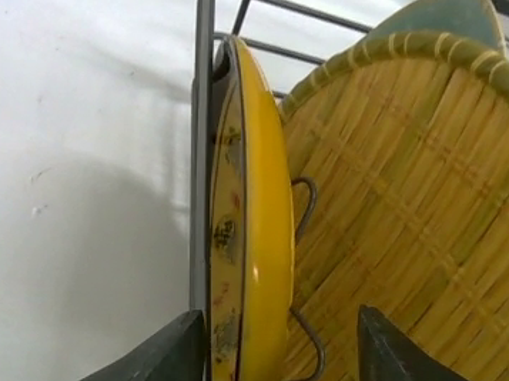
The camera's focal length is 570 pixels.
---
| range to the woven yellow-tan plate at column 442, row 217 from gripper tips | 6.9 centimeters |
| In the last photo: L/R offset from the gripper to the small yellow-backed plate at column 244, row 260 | left by 0.8 centimeters |
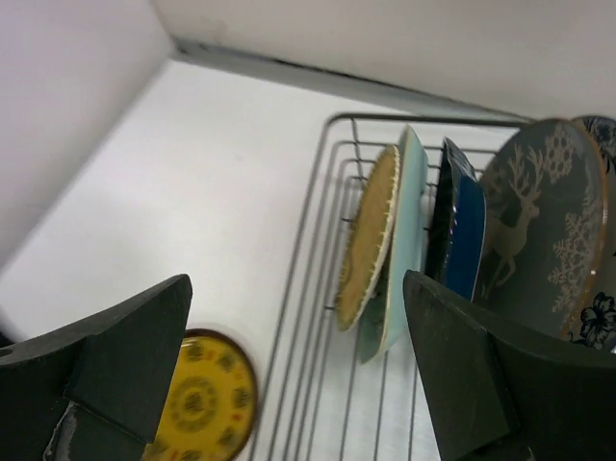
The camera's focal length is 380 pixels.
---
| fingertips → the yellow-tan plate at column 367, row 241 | 19.0 centimeters |
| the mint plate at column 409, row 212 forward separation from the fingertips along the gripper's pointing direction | 12.6 centimeters |
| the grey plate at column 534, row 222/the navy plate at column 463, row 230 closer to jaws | the navy plate |
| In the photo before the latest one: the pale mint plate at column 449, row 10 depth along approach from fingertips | 11.9 centimeters |
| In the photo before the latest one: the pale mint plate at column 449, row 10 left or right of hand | right |
